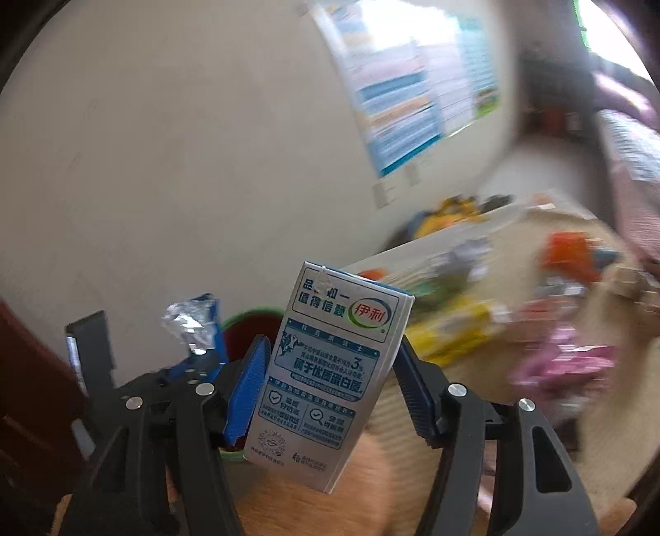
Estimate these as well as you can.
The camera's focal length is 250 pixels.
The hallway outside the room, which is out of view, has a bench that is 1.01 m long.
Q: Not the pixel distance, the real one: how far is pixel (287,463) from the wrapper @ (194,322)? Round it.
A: It comes to 8 inches.
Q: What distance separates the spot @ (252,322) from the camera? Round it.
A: Maybe 17 inches.
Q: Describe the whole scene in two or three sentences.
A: A black gripper is around a white and blue box with printed text, above a table scattered with colourful, shiny packages. Behind it is a pale wall with printed posters on it. The background is blurry, with a bright window at the upper right.
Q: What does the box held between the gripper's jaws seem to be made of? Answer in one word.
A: Cardboard
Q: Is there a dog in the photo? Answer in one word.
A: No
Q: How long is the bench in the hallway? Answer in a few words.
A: 1.01 m
